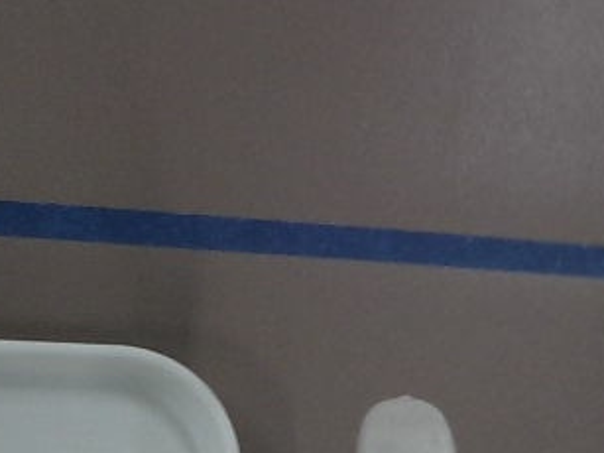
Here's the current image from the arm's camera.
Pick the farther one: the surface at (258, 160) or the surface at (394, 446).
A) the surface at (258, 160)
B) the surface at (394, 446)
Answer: A
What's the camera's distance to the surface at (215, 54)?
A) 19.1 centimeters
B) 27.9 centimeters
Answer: B
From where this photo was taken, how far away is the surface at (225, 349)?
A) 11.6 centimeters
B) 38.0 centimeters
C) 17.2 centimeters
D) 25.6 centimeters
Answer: D
